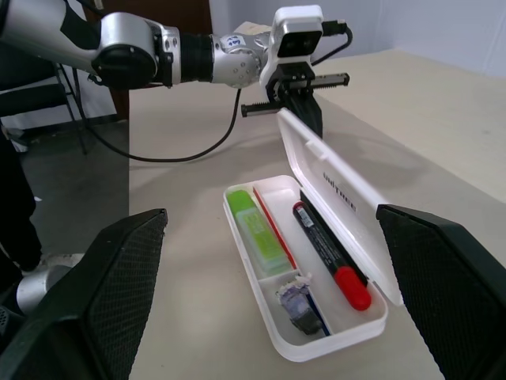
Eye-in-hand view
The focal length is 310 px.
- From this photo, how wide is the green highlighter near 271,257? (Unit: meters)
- 0.026 m
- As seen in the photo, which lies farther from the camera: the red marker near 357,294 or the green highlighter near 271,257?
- The green highlighter
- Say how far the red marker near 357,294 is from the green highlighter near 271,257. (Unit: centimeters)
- 7.7 cm
